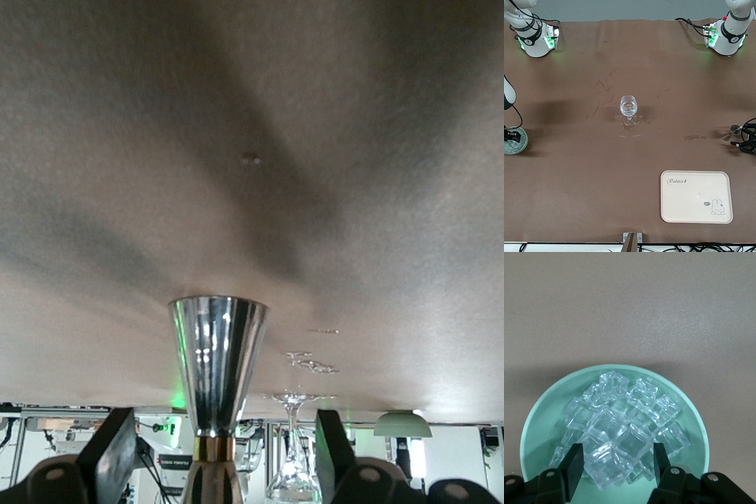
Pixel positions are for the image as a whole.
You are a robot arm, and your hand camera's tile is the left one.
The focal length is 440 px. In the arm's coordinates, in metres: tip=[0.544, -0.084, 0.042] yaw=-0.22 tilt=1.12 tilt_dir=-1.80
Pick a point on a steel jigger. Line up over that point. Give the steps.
Steel jigger: at (216, 341)
Spot straight below the gripper: (223, 445)
Gap right in the picture ≈ -0.003 m
Gap up in the picture ≈ 0.013 m
Picture right, in the arm's axes = (cos(yaw), sin(yaw)) = (cos(-0.22), sin(-0.22)) = (0.976, -0.218)
Picture up, in the arm's axes = (-sin(yaw), cos(yaw)) = (0.218, 0.976)
Move = gap right × picture right + gap up × picture up = -0.003 × (0.976, -0.218) + 0.013 × (0.218, 0.976) = (0.000, 0.013) m
New position = tip + move = (0.544, -0.084) + (0.000, 0.013) = (0.544, -0.071) m
Length of the move = √(0.000² + 0.013²) = 0.013 m
Lined up already (within 0.02 m)? 0.013 < 0.02, so yes
